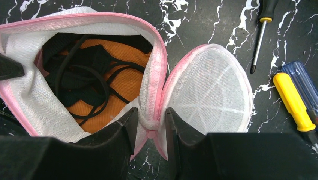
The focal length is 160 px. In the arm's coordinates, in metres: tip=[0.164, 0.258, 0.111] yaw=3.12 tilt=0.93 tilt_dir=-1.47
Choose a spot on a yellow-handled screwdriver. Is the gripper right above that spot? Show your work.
Yellow-handled screwdriver: at (294, 102)
Where the gripper would land: (150, 110)
Offset right in the picture ≈ 0.175 m
Offset up in the picture ≈ 0.006 m
Picture right, in the arm's axes = (cos(yaw), sin(yaw)) = (cos(3.12), sin(3.12)) = (-1.000, 0.022)
Picture up, in the arm's axes = (-sin(yaw), cos(yaw)) = (-0.022, -1.000)
Move = offset right · picture right + offset up · picture up = 0.175 · (-1.000, 0.022) + 0.006 · (-0.022, -1.000) = (-0.175, -0.002) m
Target = tip + move = (0.164, 0.258) + (-0.175, -0.002) = (-0.011, 0.256) m
Length of the move = √((-0.175)² + (-0.002)²) = 0.175 m
Lined up (within 0.02 m)? 0.175 ≥ 0.02, so no
